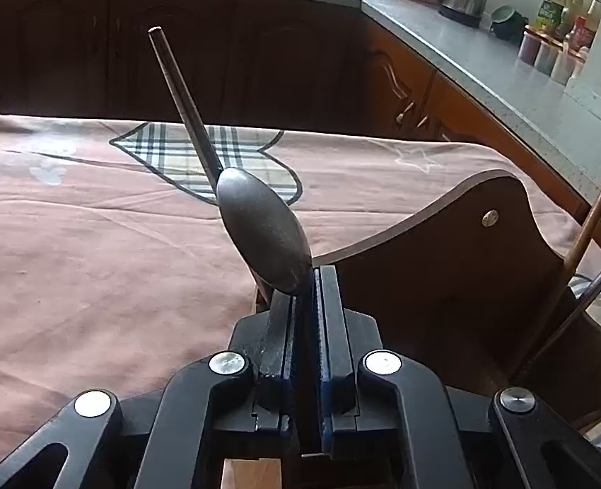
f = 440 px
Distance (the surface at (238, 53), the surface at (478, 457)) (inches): 48.8
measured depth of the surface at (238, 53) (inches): 45.1
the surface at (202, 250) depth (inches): 13.0
